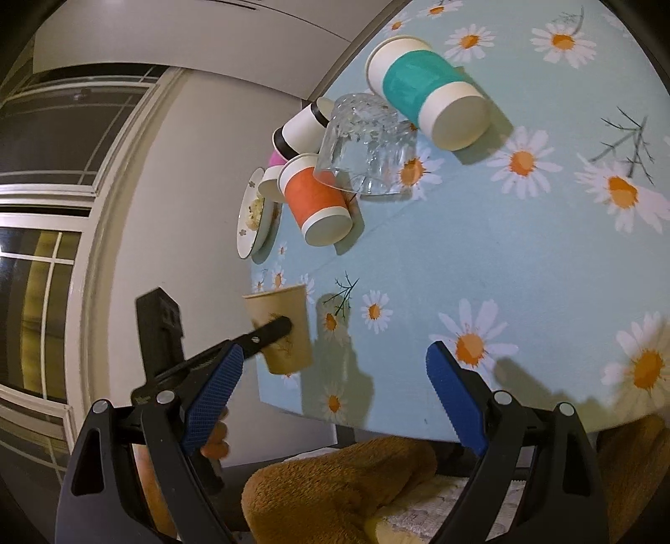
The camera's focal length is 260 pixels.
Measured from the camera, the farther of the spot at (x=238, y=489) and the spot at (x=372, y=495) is the spot at (x=238, y=489).
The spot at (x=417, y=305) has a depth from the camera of 201 millimeters.
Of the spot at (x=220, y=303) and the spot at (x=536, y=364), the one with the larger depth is the spot at (x=220, y=303).
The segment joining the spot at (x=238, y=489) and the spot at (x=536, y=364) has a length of 749 millimeters.
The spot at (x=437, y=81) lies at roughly 123 millimeters from the camera.
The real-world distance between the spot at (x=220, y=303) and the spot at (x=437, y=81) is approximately 821 millimeters.
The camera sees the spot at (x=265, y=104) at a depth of 1214 millimeters.
